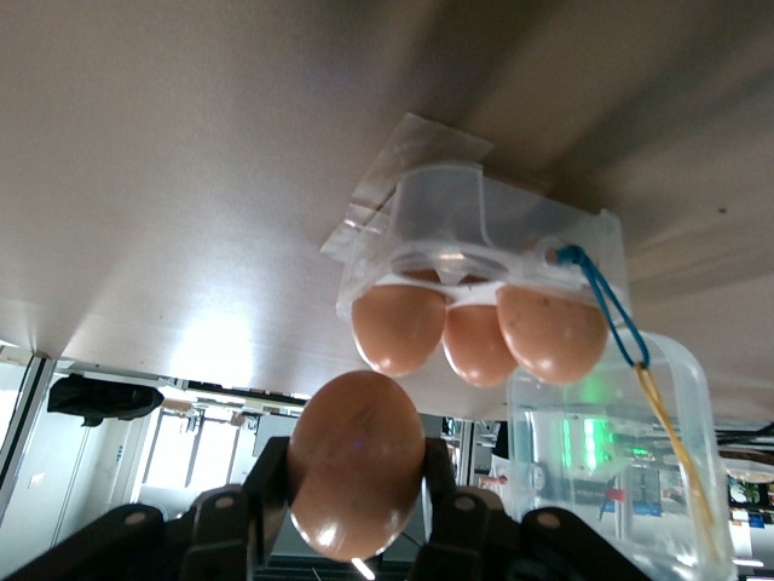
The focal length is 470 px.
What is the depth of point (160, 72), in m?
0.134
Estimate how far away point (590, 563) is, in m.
0.093
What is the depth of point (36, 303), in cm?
48.5
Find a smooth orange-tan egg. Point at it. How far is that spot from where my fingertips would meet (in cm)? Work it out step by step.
Where the fingertips would meet: at (359, 462), depth ~ 16.4 cm
Smooth orange-tan egg: at (356, 448), depth ~ 13.7 cm
Forward = object depth - fingertip depth = 13.7 - 16.4 = -2.7 cm
Right of the fingertips ~ 0.1 cm
Down from the fingertips ~ -1.4 cm
Distance = sqrt(forward**2 + right**2 + down**2) = sqrt((-2.7)**2 + 0.1**2 + (-1.4)**2) = 3.0 cm
